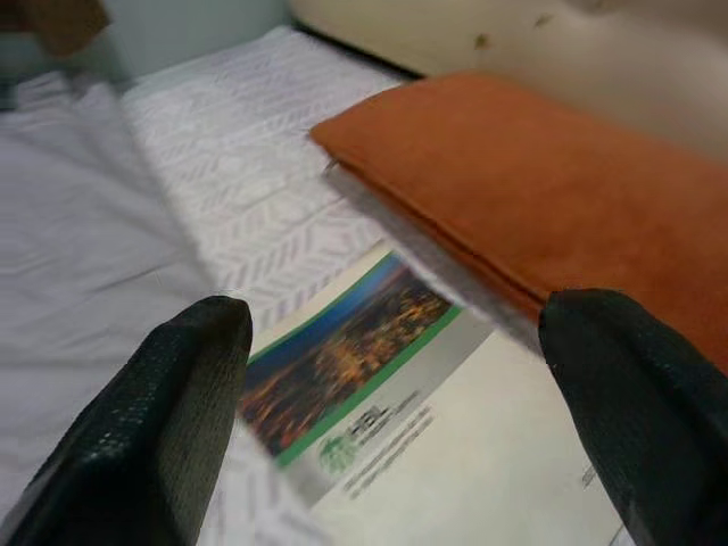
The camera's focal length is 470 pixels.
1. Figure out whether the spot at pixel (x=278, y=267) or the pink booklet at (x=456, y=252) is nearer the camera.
This photo doesn't show any pink booklet.
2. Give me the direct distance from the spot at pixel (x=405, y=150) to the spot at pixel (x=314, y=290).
My estimate is 153mm.
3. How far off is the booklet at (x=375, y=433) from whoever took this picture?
It's roughly 330mm from the lens.
